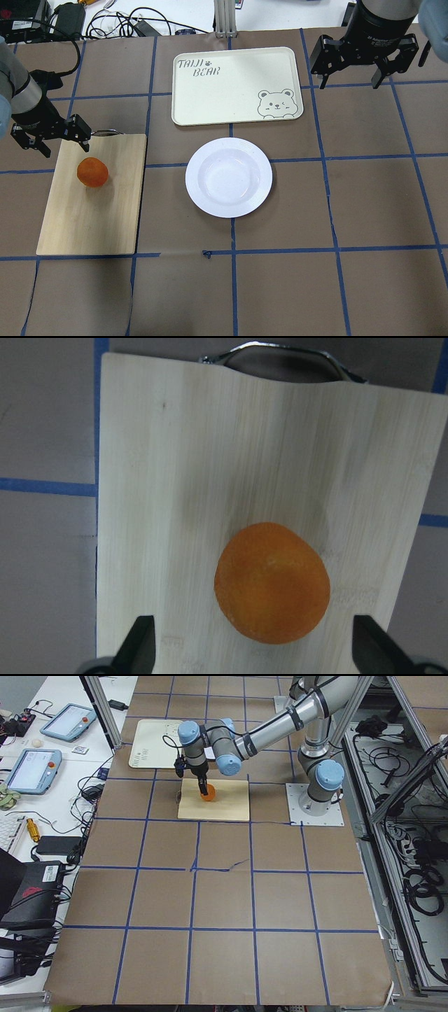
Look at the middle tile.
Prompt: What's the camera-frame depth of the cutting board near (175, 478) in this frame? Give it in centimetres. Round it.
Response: 24 cm.

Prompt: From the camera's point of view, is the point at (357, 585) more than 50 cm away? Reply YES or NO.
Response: NO.

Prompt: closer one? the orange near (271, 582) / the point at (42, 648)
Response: The orange near (271, 582).

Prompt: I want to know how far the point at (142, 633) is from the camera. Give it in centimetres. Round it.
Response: 13 cm.

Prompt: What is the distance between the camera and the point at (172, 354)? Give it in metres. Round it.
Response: 0.22 m.

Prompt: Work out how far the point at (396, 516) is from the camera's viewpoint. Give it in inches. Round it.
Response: 10 in.

